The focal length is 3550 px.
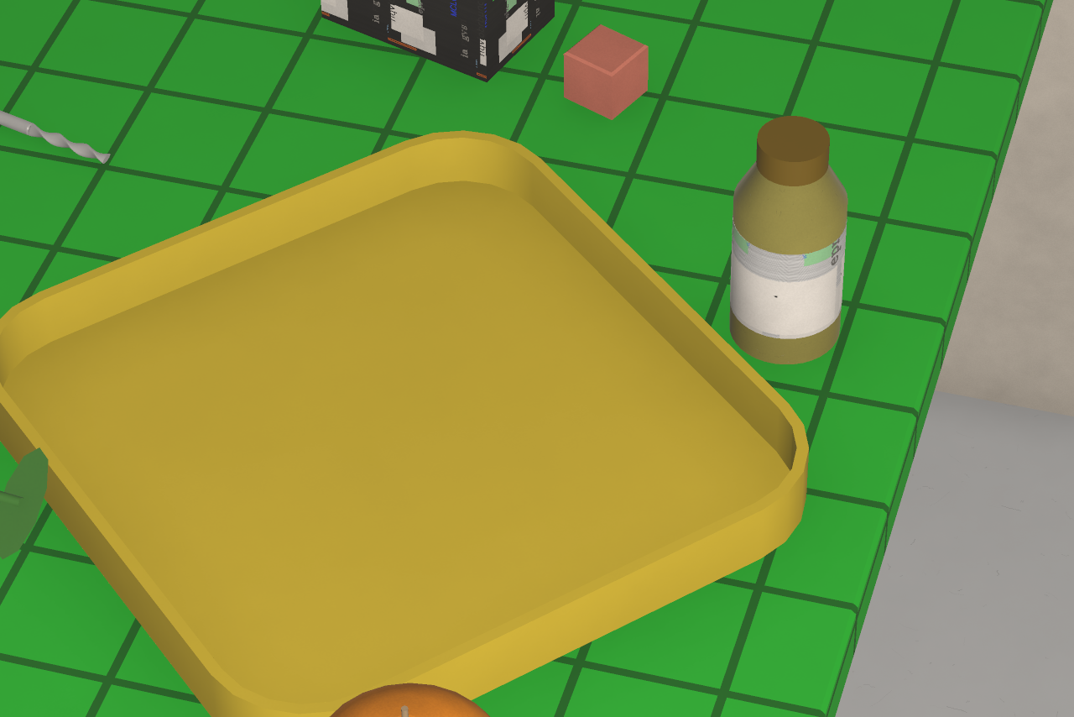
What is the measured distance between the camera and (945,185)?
5.256 ft

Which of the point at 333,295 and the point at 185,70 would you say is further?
the point at 185,70

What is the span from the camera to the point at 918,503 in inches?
91.91

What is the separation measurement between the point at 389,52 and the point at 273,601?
358 millimetres

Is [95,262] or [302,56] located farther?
[302,56]

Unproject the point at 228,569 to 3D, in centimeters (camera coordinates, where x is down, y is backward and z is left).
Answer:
(8.5, -142.9, 12.4)

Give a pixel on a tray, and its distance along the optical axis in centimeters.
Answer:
(395,432), 148.5 centimeters

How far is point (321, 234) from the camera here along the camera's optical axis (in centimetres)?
157.8

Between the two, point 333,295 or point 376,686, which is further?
point 333,295

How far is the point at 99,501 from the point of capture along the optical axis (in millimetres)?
1458

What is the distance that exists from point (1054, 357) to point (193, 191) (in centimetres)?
91.0

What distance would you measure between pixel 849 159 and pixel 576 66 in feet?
0.434

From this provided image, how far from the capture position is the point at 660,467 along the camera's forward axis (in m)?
1.468

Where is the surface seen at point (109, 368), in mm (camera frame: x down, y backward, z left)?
(4, -1516, 183)

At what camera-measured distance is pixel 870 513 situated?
4.762ft

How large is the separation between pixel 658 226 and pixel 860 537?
20.9 centimetres

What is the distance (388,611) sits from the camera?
141.1 cm

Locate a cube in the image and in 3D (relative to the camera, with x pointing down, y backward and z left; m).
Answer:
[606,71], at (-0.131, -1.621, -0.032)

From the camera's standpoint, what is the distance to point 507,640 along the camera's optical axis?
1.370 meters
